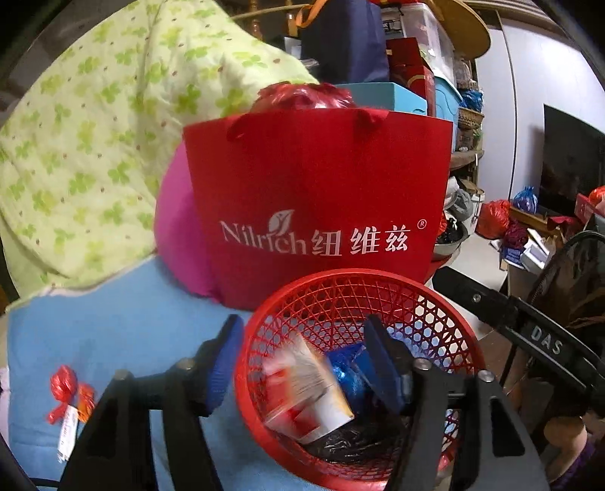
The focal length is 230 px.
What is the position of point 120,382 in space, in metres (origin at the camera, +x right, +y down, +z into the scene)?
(-0.067, 0.046, 0.056)

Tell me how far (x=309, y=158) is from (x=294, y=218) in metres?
0.072

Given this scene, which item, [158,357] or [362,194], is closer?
[362,194]

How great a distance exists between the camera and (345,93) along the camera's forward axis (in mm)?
380

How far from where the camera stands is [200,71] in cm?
44.9

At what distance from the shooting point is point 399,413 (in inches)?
2.45

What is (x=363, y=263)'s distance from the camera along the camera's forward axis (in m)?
0.289

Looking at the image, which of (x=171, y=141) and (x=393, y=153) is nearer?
(x=393, y=153)

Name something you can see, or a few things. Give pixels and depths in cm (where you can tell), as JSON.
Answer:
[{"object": "yellow box", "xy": [314, 388]}, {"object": "red basket", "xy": [446, 314], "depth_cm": 22.5}, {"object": "blue cloth", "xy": [114, 320], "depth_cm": 38.9}]

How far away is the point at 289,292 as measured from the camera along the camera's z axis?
0.812 ft

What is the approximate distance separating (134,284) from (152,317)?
0.631ft

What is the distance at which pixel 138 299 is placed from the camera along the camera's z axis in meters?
0.457

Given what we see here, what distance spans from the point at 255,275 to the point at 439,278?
10.15 inches

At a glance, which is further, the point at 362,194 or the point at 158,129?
the point at 158,129

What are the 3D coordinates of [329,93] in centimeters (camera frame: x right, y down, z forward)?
(5.8, -33.9, 38.4)

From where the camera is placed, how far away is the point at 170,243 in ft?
1.434

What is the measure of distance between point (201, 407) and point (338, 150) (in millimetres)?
222

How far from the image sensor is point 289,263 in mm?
301
